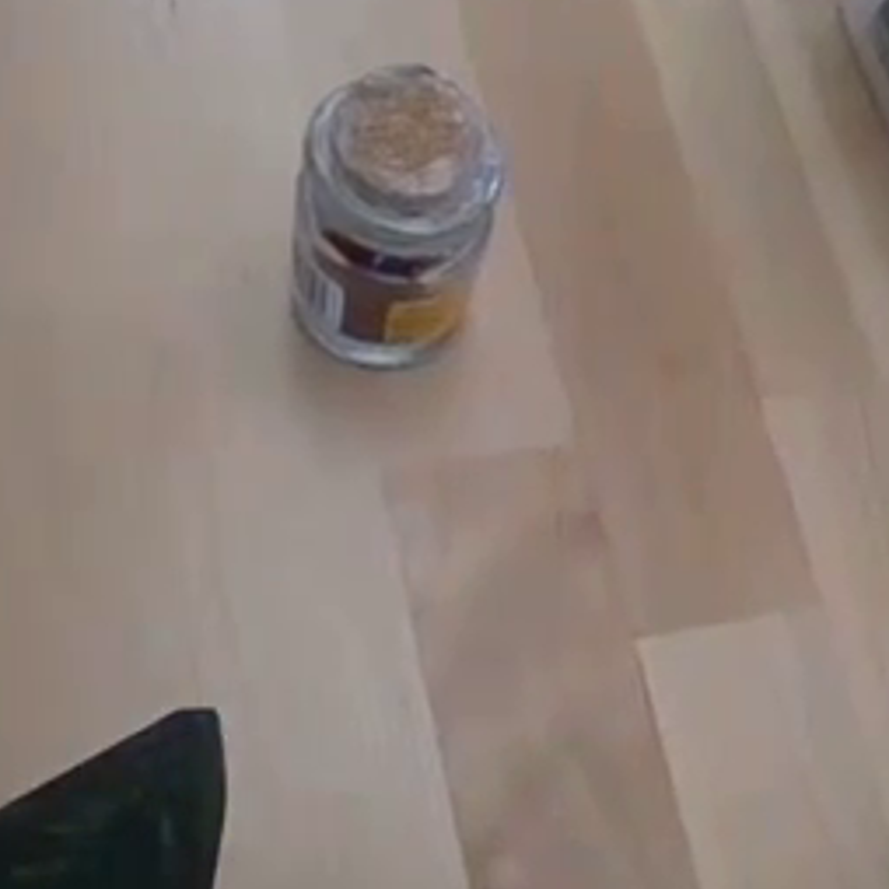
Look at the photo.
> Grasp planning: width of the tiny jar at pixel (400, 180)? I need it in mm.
38 mm
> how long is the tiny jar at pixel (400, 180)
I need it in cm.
6.4 cm
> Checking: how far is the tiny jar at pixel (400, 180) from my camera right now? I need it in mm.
210 mm
